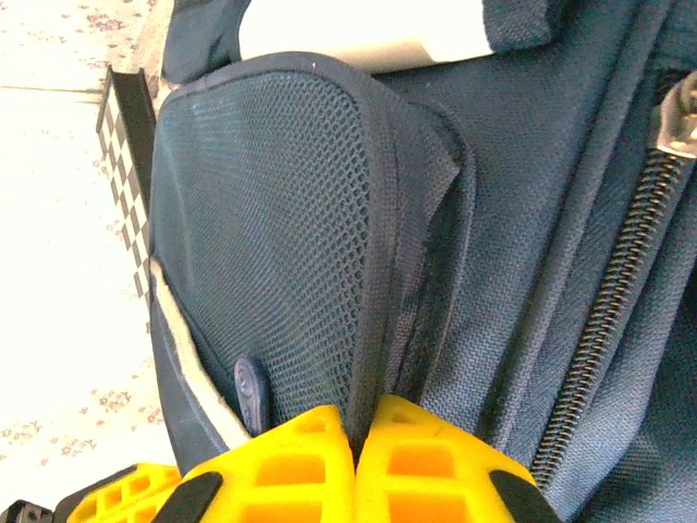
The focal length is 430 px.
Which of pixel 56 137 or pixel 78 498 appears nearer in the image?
pixel 78 498

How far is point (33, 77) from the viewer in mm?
675

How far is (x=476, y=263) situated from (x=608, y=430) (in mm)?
54

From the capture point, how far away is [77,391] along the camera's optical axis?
69.1 cm

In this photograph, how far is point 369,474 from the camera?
63 mm

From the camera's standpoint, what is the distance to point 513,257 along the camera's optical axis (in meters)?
0.099

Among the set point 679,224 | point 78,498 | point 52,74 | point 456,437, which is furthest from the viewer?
point 52,74

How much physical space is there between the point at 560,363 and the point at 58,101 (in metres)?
0.878

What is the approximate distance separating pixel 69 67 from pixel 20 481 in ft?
2.105

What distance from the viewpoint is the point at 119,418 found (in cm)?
72.3

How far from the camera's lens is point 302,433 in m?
0.076

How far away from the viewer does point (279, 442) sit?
7.3 centimetres

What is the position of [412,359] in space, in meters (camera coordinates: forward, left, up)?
(0.100, -0.014, -0.023)

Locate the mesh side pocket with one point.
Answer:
[260, 252]

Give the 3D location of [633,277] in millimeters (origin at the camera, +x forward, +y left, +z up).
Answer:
(95, -64, -4)

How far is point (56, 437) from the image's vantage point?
667mm

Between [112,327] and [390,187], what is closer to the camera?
[390,187]

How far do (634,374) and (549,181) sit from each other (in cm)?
5.1
